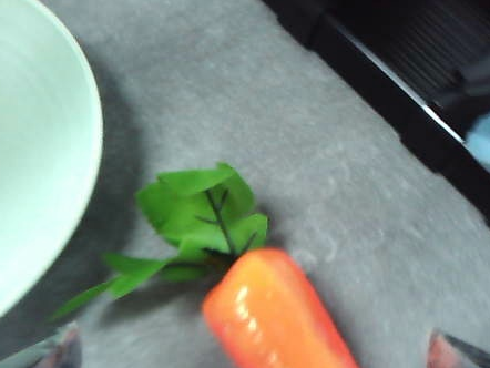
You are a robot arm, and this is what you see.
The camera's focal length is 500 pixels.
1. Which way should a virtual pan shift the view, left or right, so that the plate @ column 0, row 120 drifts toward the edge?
Right.
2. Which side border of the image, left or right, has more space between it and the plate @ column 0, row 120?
Right.
